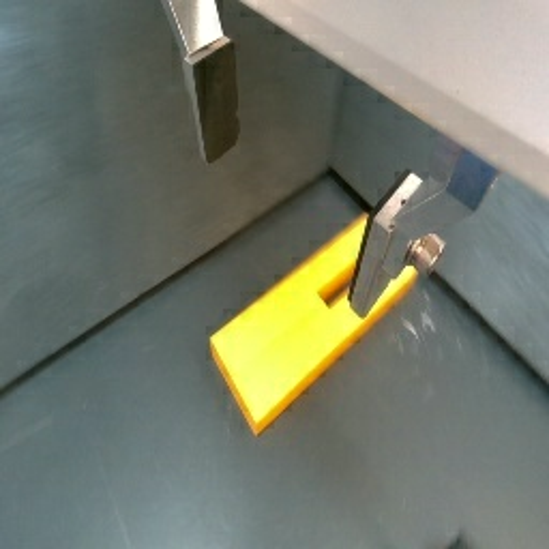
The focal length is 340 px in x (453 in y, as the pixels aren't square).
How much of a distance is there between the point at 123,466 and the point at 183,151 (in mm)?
165

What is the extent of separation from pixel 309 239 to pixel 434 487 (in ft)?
0.529

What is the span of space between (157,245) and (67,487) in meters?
0.126

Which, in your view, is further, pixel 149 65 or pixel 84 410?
pixel 149 65

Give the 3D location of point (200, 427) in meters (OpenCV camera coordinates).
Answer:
(-0.043, 0.072, 0.209)

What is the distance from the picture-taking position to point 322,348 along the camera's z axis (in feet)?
0.709

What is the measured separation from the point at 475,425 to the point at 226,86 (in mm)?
217

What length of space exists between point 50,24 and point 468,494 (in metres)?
0.332

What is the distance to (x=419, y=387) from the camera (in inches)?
8.97

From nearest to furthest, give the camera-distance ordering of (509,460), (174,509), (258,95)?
(174,509)
(509,460)
(258,95)

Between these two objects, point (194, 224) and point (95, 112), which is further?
point (194, 224)

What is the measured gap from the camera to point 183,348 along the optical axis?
0.234m

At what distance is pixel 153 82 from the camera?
0.773 ft

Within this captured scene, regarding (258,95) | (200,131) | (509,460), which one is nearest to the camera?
(200,131)

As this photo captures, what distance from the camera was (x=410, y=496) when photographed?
196 mm

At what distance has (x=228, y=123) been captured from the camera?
0.163 m

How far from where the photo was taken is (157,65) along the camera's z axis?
236 millimetres

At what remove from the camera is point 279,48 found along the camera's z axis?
0.281 metres

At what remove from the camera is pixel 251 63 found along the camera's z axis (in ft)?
0.885

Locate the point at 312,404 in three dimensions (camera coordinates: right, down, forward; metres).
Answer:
(0.029, 0.064, 0.220)

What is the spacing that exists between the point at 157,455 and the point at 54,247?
120mm

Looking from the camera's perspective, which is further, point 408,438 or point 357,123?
point 357,123

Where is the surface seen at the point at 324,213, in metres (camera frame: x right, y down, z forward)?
(0.051, -0.041, 0.302)
